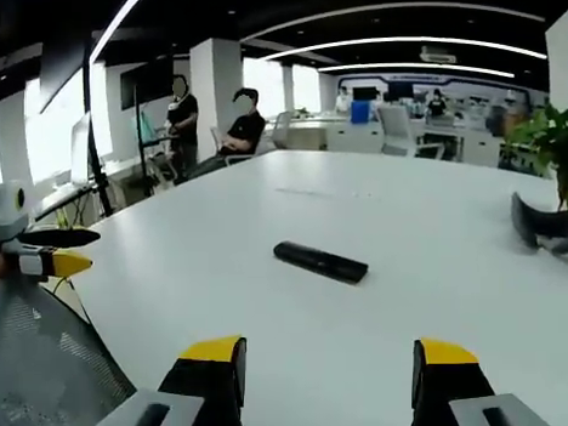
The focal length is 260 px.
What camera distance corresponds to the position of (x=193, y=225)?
1.825ft

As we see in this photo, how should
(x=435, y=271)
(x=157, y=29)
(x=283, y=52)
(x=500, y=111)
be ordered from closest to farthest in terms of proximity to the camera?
(x=435, y=271), (x=500, y=111), (x=157, y=29), (x=283, y=52)

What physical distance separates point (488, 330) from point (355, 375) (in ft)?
0.520

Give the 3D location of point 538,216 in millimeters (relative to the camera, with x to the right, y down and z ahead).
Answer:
(455, 4, 294)

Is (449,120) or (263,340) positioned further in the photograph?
(449,120)

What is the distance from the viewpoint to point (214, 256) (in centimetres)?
42.2

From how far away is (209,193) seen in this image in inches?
30.44

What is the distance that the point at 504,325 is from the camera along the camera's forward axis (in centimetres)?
18.7

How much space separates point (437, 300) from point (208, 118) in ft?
13.051

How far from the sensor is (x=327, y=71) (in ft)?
16.676

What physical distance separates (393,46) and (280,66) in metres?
2.414

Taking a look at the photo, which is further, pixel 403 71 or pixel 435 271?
pixel 403 71

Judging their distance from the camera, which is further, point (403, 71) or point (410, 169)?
point (403, 71)

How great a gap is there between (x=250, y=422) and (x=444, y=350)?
0.576 ft

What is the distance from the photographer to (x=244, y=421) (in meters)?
0.162

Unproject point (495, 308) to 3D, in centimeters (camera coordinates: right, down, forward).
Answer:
(24.8, 11.7, 21.4)

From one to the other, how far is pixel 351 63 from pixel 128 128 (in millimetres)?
4632

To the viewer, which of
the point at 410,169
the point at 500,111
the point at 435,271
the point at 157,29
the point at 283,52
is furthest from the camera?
the point at 283,52

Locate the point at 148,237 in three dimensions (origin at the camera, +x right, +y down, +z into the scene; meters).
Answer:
(-0.309, 0.052, 0.525)

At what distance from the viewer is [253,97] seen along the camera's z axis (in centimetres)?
214.6

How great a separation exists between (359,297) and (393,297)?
0.138ft

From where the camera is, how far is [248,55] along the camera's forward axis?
432.6 cm

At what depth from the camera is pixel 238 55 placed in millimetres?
3558
